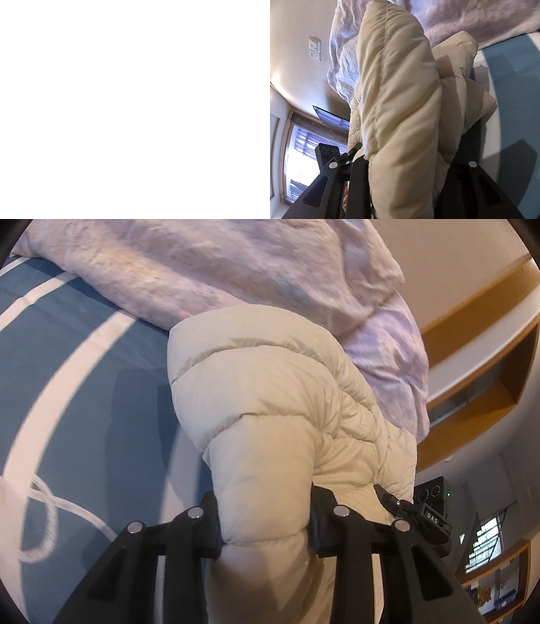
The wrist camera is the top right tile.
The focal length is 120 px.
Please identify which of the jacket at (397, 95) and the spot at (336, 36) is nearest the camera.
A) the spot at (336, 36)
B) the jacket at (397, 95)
B) the jacket at (397, 95)

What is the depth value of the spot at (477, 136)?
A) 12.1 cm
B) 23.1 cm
A) 12.1 cm

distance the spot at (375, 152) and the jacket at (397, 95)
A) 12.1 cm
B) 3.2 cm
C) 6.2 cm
B) 3.2 cm

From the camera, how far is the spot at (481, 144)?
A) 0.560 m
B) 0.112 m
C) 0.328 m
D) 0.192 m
B) 0.112 m

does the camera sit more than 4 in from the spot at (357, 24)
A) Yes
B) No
A) Yes

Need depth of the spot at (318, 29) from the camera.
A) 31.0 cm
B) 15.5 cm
A) 31.0 cm

